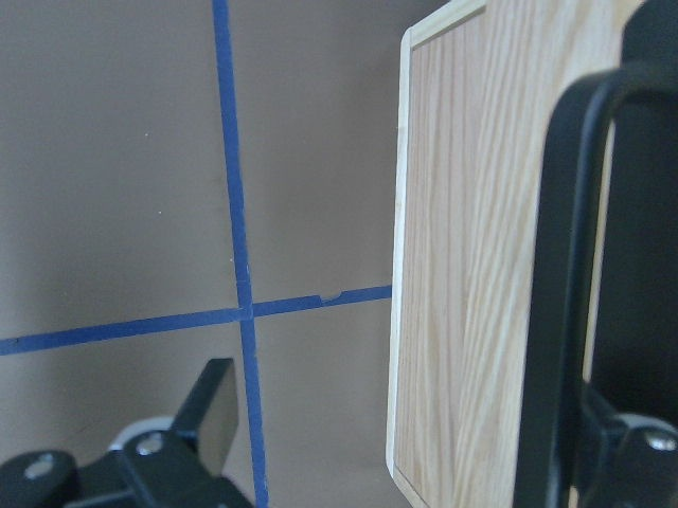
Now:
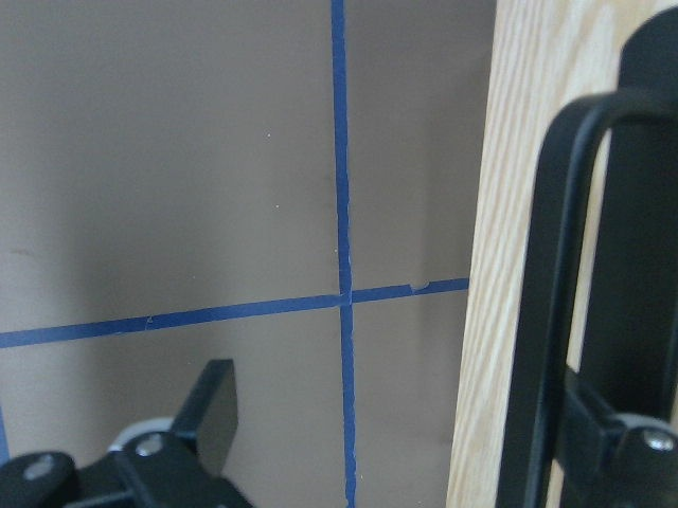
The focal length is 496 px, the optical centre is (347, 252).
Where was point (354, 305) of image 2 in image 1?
[256, 319]
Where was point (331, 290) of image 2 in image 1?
[228, 303]
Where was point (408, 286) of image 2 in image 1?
[317, 297]
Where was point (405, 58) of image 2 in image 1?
[299, 51]
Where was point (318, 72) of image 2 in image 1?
[200, 66]
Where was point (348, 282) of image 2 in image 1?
[247, 294]
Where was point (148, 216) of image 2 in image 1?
[9, 226]
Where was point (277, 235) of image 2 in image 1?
[162, 244]
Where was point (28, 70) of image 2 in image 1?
out of view
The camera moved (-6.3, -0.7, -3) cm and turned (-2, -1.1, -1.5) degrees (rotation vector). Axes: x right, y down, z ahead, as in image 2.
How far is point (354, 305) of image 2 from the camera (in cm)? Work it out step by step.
Same point in image 1: (256, 319)
Lens distortion: small
Without the rotation = (256, 319) rotated by (2, 1.1, 1.5) degrees = (265, 299)
Shift in x = 265 − 354 = -89 px
Pixels from centre = 265 − 347 = -82 px
Depth = (focal length × move right − pixels from centre × move ahead) ÷ shift = (496 × (-6.3) − (-82) × (-3)) ÷ (-89) = (-3124.8 − 246) ÷ (-89) = -3370.8 ÷ (-89) = 37.9 cm
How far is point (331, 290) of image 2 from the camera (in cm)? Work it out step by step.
Same point in image 1: (228, 303)
Lens distortion: small
Without the rotation = (228, 303) rotated by (2, 1.1, 1.5) degrees = (237, 282)
Shift in x = 237 − 331 = -94 px
Pixels from centre = 237 − 347 = -110 px
Depth = (focal length × move right − pixels from centre × move ahead) ÷ shift = (496 × (-6.3) − (-110) × (-3)) ÷ (-94) = (-3124.8 − 330) ÷ (-94) = -3454.8 ÷ (-94) = 36.8 cm
